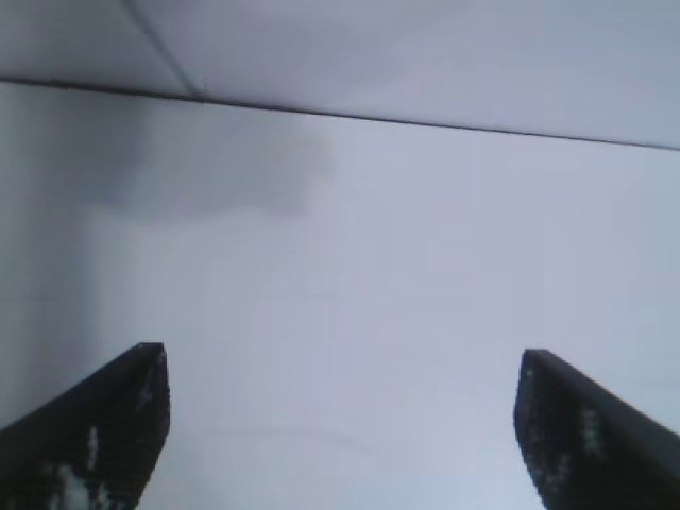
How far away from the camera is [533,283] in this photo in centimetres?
28.8

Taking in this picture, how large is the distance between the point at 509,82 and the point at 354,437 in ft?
0.617

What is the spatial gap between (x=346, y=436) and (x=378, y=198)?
123 millimetres

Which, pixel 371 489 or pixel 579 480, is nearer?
pixel 579 480

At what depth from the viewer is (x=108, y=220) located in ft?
0.931

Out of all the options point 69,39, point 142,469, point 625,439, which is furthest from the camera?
point 69,39

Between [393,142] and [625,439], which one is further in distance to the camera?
[393,142]

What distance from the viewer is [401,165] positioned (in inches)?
11.57

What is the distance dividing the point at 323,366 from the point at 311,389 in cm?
1.3

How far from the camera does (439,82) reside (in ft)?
0.850

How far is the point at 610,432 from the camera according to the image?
0.283 ft

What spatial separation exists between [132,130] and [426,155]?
15.8 centimetres

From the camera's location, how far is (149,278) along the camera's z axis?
281 millimetres

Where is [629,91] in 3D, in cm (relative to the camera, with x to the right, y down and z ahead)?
(13.2, -7.0, 25.5)

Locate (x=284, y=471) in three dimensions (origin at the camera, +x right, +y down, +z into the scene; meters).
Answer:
(-0.030, 0.114, 0.273)

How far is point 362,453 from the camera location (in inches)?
10.83

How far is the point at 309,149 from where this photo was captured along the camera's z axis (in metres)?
0.293

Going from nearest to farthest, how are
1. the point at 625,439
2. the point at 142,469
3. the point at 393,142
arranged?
1. the point at 625,439
2. the point at 142,469
3. the point at 393,142

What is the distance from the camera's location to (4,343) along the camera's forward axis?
0.275 metres

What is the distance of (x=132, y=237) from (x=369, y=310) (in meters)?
0.128

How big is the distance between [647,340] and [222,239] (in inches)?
9.04

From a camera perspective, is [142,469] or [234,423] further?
[234,423]

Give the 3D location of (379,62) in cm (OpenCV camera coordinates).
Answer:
(1.6, -8.2, 24.6)
